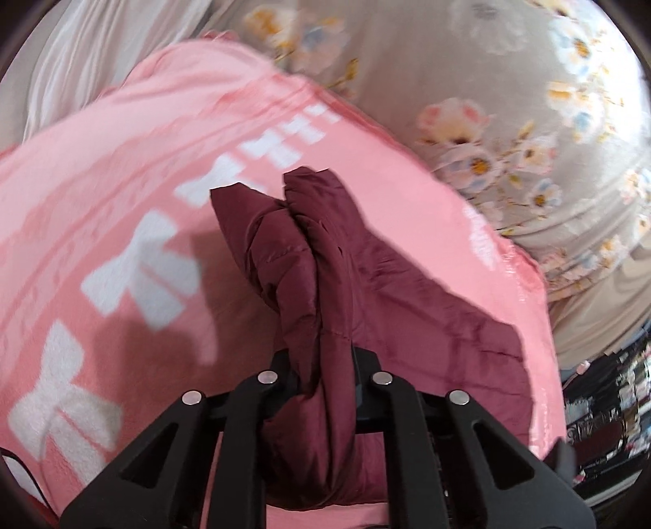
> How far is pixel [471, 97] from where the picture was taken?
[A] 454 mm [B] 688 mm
[A] 454 mm
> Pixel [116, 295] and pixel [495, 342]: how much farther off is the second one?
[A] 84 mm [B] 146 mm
[B] 146 mm
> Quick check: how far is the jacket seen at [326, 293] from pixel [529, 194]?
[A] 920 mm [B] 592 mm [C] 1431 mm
[A] 920 mm
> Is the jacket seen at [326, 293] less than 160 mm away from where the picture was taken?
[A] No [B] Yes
[B] Yes
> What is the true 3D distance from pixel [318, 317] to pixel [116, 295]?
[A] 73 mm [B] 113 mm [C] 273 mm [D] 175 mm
[D] 175 mm
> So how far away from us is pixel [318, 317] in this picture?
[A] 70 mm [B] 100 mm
[B] 100 mm
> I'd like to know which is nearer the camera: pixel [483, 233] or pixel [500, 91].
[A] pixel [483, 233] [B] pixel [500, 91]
[B] pixel [500, 91]
